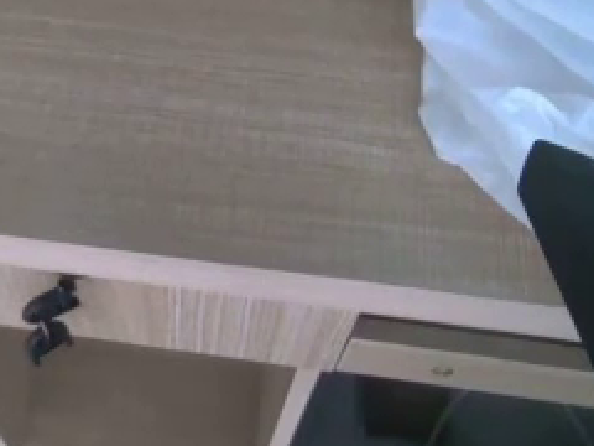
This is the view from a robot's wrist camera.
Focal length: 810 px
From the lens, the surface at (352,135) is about 39.1 centimetres away.
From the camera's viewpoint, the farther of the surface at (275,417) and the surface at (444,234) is the surface at (275,417).
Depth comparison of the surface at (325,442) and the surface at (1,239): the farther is the surface at (325,442).
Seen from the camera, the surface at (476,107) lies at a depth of 35.1 centimetres.
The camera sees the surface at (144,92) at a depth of 38.6 centimetres.
